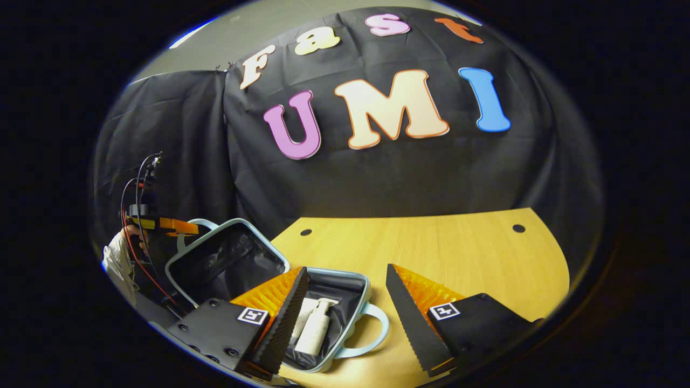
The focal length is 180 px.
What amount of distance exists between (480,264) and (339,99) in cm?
81.5

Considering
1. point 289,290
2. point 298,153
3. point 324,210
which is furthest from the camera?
point 324,210

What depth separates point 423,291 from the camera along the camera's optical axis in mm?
97

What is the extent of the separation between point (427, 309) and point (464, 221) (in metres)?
0.633

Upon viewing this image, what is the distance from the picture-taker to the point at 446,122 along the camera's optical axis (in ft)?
1.621

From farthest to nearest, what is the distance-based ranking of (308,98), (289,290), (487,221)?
(308,98)
(487,221)
(289,290)

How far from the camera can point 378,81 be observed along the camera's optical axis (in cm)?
51.8

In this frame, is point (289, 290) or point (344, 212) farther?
point (344, 212)

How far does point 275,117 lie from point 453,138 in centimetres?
80.2

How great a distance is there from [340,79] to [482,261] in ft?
2.931

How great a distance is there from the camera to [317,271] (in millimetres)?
411

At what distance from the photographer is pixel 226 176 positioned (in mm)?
849

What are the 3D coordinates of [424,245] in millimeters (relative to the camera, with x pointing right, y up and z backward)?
(263, -173, -509)

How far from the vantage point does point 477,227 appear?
0.489 meters

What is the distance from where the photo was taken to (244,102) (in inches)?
29.92

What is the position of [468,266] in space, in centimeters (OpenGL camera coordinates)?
(34.0, -20.9, -35.0)

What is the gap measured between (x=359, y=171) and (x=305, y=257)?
44.3cm

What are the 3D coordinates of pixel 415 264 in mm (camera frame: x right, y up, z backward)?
(205, -214, -441)

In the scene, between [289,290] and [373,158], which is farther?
[373,158]

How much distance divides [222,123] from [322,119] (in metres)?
0.685

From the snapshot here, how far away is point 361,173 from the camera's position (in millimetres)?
705

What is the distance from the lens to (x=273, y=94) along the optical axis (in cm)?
68.2

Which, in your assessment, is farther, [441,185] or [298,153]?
[298,153]
